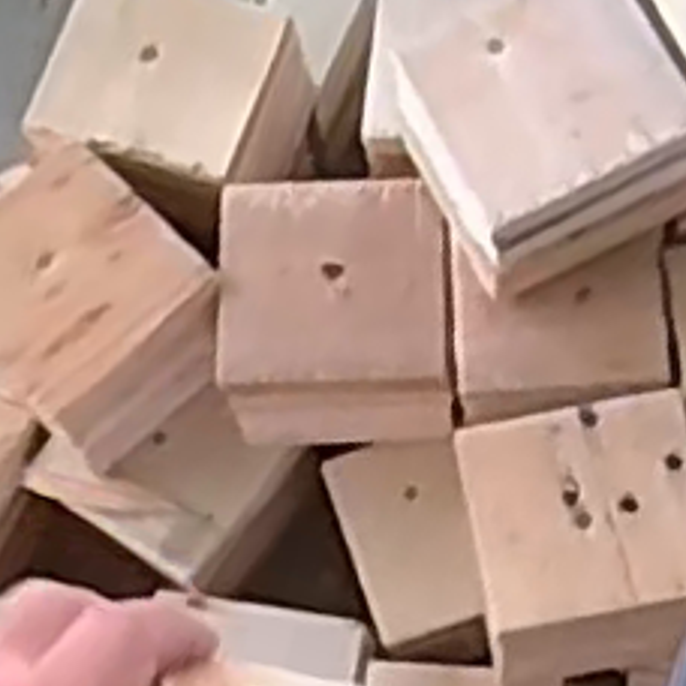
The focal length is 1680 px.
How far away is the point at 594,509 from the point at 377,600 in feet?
0.412

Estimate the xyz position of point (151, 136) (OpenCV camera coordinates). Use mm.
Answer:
(-80, -87, 735)

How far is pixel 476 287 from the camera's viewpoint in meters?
0.694

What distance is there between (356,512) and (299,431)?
0.045m

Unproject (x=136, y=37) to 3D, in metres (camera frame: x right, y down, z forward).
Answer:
(-0.088, -0.132, 0.758)

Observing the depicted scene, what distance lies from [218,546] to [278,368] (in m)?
0.100

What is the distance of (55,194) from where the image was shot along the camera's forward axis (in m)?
0.725

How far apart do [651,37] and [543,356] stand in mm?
132

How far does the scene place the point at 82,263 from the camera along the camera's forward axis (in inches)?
27.98

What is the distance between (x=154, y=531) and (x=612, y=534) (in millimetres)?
213

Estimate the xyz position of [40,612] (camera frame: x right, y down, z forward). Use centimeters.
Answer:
(-8.5, 7.6, 47.9)

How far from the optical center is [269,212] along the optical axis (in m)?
0.711

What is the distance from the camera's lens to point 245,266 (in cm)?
70.2

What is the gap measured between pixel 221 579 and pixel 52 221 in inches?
6.90

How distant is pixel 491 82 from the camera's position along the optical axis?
640 millimetres

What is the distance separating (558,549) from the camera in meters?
0.636

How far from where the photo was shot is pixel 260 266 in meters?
0.701

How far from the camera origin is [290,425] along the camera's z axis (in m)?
0.749
